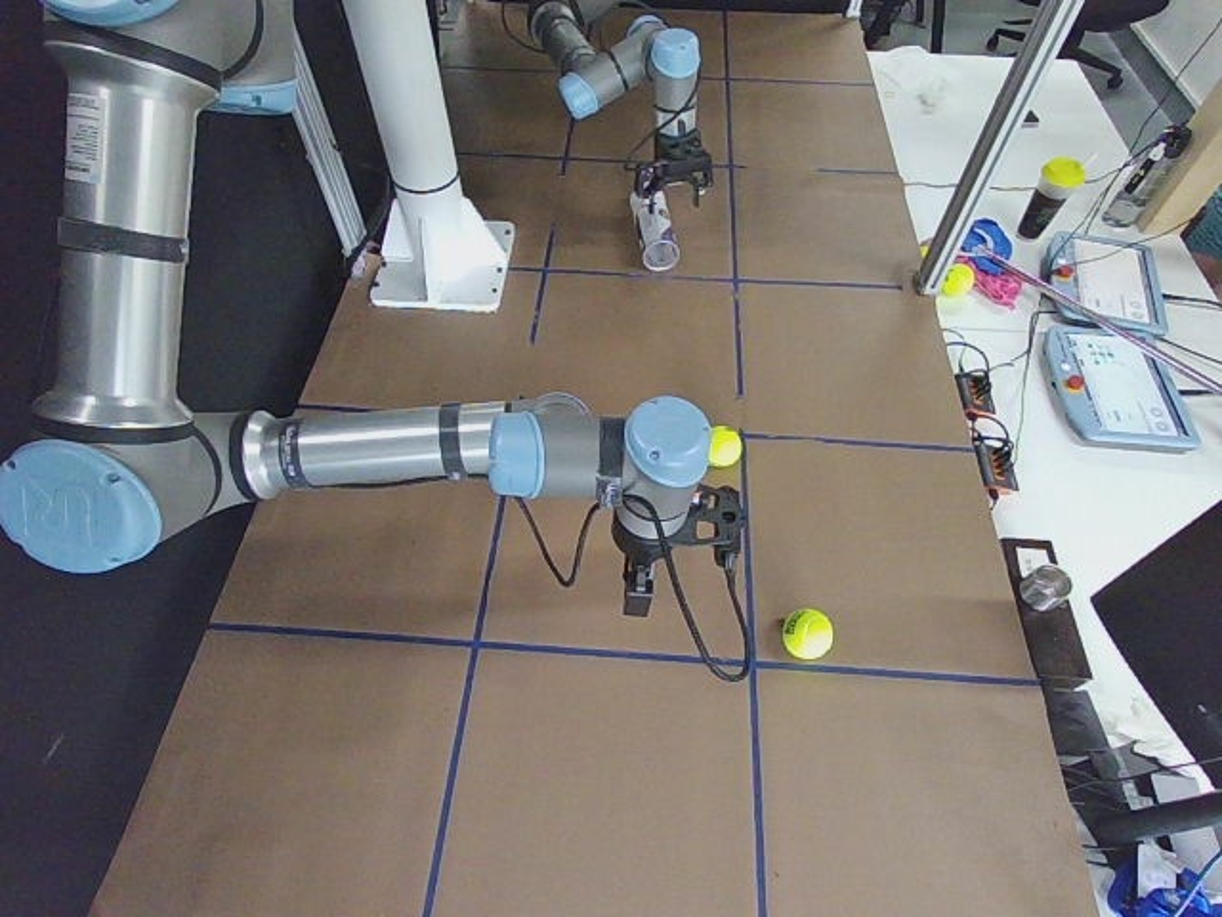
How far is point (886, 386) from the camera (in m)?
1.300
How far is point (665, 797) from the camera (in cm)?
90.8
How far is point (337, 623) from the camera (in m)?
1.039
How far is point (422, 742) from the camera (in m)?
0.946
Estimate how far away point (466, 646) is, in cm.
101.7
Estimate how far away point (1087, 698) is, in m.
1.048
